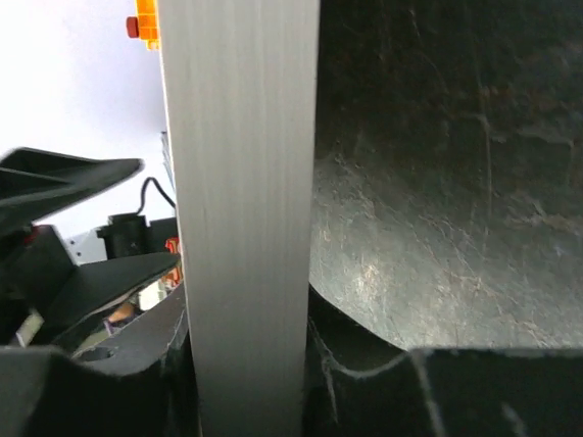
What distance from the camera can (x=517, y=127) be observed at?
0.420 ft

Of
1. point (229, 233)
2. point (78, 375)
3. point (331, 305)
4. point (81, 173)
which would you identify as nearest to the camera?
point (78, 375)

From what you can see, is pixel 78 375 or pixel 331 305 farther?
pixel 331 305

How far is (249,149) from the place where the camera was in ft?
0.249

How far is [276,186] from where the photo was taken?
7.9 cm

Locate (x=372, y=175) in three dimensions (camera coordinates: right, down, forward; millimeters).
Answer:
(35, -19, 199)

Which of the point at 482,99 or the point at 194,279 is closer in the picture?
the point at 194,279

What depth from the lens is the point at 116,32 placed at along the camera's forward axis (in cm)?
77.9

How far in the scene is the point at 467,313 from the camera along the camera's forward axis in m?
0.159

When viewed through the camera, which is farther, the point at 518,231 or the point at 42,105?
the point at 42,105

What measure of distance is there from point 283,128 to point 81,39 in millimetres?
843

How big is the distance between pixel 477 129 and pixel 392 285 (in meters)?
0.082

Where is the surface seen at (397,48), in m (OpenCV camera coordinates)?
(0.039, -0.063, 0.168)

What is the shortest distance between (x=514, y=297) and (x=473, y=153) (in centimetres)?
4.6

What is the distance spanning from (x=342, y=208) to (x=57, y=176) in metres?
0.160

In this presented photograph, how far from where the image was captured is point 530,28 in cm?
11.9

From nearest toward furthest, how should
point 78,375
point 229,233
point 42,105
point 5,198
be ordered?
point 78,375
point 229,233
point 5,198
point 42,105

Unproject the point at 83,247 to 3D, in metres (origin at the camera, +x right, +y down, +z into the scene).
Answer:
(-0.295, 0.041, 0.599)

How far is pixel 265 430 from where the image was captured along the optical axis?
0.320ft

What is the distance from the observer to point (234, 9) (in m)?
0.067

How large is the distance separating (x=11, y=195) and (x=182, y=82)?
0.683ft

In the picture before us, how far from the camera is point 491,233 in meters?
0.143

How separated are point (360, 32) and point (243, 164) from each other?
0.446 ft
